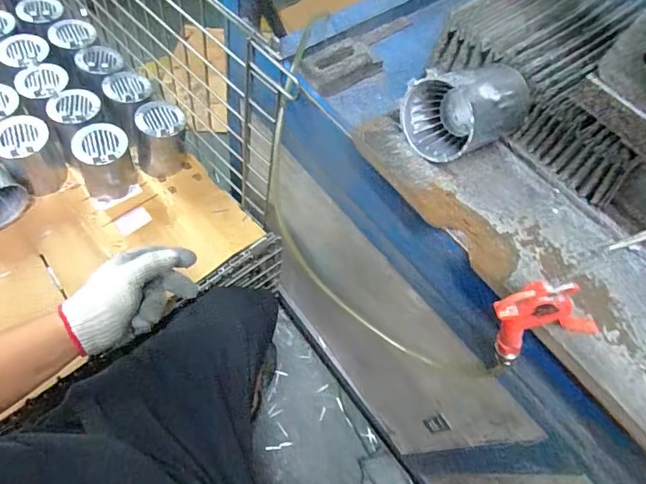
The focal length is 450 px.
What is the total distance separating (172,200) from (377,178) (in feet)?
1.422

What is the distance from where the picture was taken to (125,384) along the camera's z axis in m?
0.550

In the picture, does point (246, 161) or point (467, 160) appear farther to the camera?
point (246, 161)

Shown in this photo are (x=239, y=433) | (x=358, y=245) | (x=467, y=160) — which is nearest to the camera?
(x=467, y=160)

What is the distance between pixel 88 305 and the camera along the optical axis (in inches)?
18.82

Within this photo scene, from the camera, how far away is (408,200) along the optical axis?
0.495 metres

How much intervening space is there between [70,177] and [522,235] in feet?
2.376

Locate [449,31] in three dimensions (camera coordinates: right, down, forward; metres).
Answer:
(0.155, -0.262, 0.560)

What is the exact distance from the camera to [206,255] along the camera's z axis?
0.756 metres

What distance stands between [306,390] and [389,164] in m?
0.836

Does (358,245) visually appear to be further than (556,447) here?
Yes

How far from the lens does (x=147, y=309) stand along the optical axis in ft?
1.726

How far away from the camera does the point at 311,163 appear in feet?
2.169

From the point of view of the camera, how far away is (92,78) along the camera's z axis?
2.495ft

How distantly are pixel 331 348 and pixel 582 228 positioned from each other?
2.193 ft

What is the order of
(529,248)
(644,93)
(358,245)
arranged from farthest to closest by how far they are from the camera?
1. (358,245)
2. (529,248)
3. (644,93)

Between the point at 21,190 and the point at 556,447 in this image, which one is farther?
the point at 21,190

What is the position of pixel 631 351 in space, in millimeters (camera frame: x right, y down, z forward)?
(285, 101, 460)

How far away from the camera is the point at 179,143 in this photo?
2.707 feet

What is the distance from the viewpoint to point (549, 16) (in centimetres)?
56.9

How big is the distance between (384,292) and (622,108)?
38.3 centimetres

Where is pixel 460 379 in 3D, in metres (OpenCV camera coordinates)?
(0.187, 0.188, 0.656)

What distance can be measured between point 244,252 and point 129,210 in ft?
0.725
